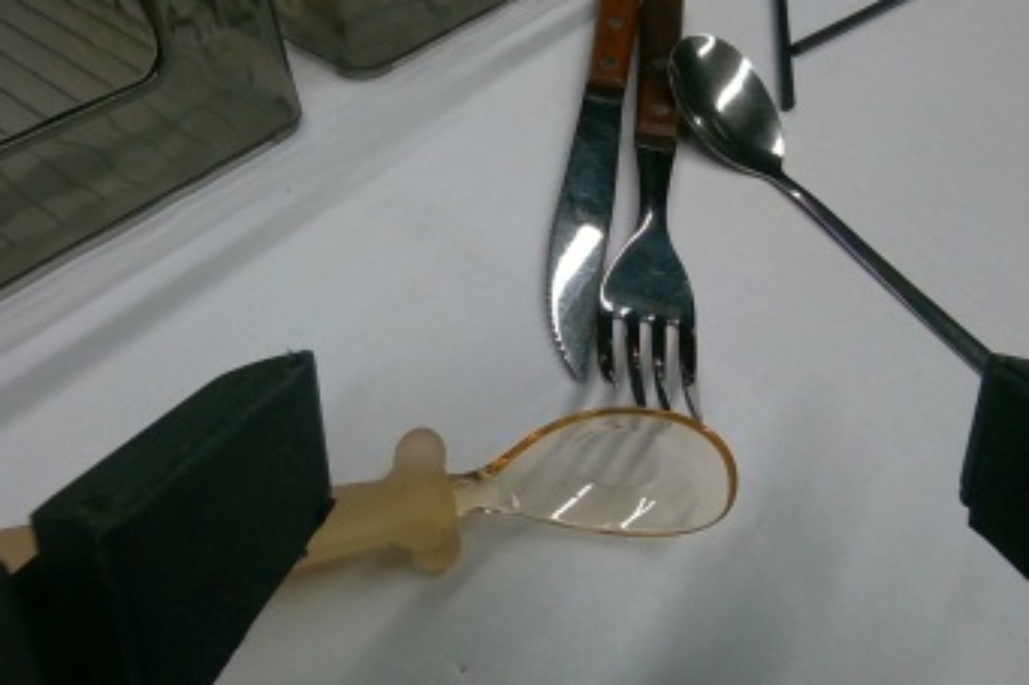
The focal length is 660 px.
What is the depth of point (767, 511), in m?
0.14
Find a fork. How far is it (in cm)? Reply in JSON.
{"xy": [644, 294], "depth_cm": 16.4}
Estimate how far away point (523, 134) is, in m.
0.20
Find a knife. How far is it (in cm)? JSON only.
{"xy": [583, 215], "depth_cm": 17.8}
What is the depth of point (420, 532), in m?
0.11
